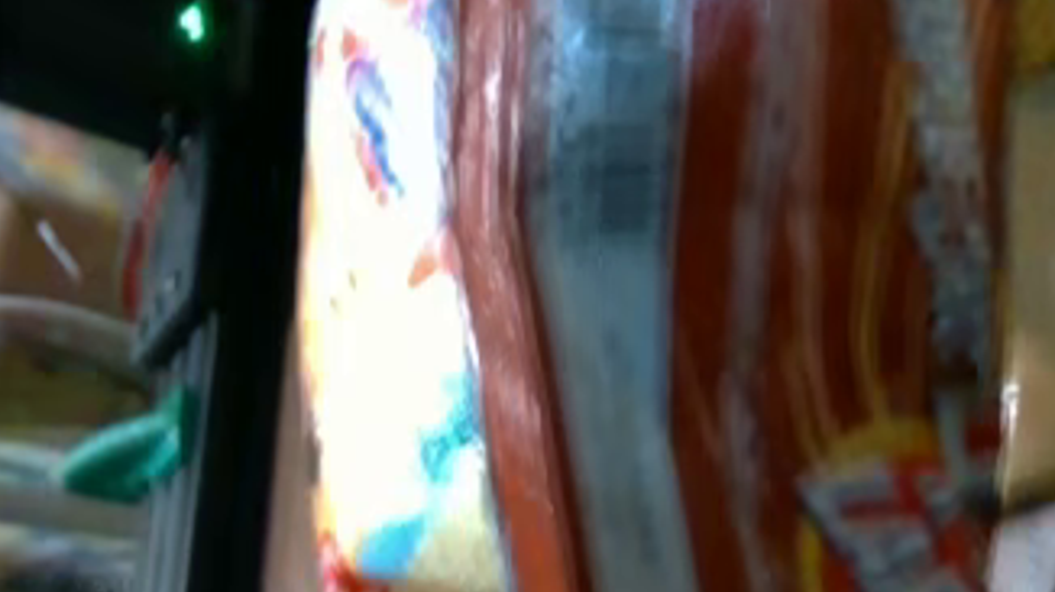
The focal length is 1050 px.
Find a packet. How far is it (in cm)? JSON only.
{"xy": [736, 63], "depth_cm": 6.7}
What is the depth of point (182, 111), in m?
0.35
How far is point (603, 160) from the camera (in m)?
0.07
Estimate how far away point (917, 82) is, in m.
0.07
